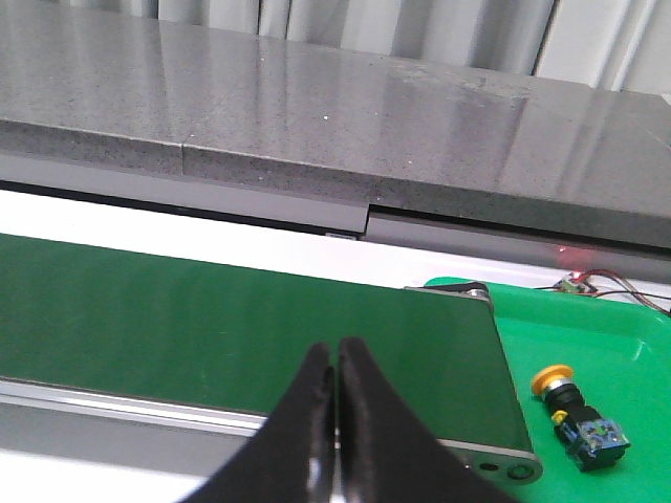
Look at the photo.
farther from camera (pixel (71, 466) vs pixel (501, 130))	Pixel (501, 130).
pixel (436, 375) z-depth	36.7 cm.
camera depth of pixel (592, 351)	50.9 cm.
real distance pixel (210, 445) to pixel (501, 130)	59.7 cm.
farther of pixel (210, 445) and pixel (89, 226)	Pixel (89, 226).
